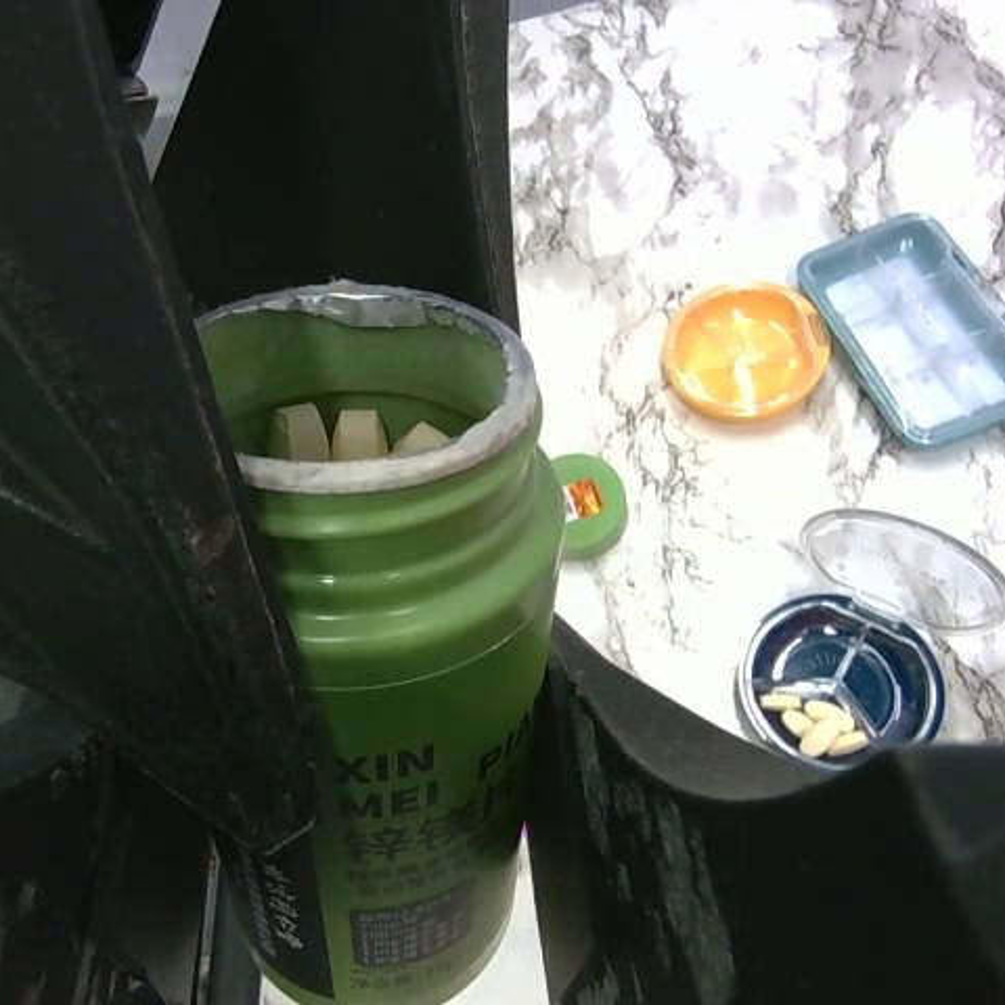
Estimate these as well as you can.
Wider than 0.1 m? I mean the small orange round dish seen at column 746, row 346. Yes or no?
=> No
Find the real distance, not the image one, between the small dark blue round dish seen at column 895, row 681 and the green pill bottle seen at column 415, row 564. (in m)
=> Around 0.322 m
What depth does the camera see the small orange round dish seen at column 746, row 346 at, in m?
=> Around 0.399 m
